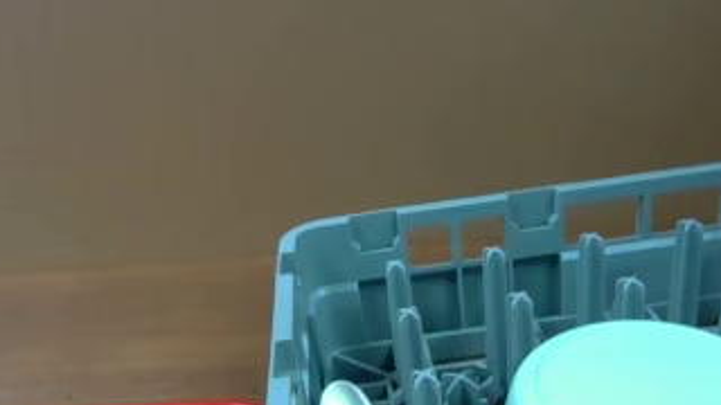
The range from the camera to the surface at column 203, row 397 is 45.6 centimetres.
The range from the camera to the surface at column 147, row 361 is 50.5 centimetres.
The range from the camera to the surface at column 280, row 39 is 58.8 centimetres.
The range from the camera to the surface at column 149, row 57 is 60.0 centimetres.
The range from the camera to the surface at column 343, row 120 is 60.6 centimetres.
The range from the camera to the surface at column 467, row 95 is 59.3 centimetres.
